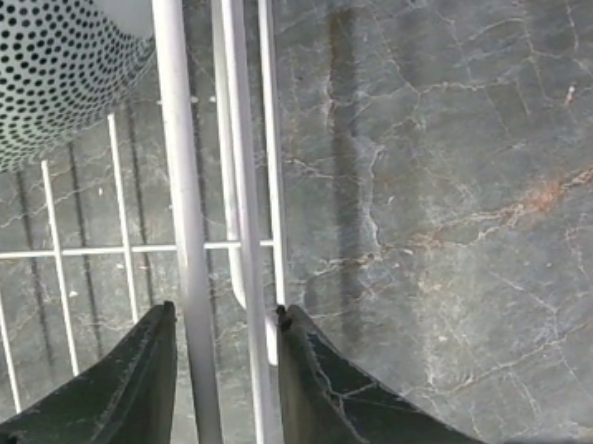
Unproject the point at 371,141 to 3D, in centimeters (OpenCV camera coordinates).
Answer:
(2.8, -3.0, 25.0)

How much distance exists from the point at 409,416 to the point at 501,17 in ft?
0.618

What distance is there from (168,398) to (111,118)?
16.4cm

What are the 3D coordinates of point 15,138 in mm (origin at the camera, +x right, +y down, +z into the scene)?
(-64, -19, 143)

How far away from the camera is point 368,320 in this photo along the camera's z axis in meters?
0.265

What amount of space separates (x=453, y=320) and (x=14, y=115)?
0.186 metres

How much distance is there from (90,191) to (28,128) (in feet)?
0.412

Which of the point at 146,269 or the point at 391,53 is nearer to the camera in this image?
the point at 391,53

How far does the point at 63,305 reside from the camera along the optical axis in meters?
0.276

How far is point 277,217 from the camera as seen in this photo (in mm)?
255

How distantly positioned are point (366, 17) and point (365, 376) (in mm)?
171

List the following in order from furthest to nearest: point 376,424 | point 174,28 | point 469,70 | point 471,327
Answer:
point 471,327 > point 469,70 > point 174,28 > point 376,424

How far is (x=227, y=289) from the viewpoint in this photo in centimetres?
26.8

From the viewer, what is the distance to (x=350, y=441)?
0.073 metres

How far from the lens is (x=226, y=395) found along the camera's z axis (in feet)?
0.917

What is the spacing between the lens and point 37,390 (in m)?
0.289

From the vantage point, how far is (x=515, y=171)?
0.812 ft

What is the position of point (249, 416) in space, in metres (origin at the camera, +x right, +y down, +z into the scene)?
(-0.021, 0.086, 0.280)

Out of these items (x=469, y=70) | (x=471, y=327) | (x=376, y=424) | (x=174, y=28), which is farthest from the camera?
(x=471, y=327)

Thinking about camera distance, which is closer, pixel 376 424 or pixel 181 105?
pixel 376 424

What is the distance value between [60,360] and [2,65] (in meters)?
0.189

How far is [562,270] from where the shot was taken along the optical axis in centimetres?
25.4

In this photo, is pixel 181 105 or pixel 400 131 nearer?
pixel 181 105
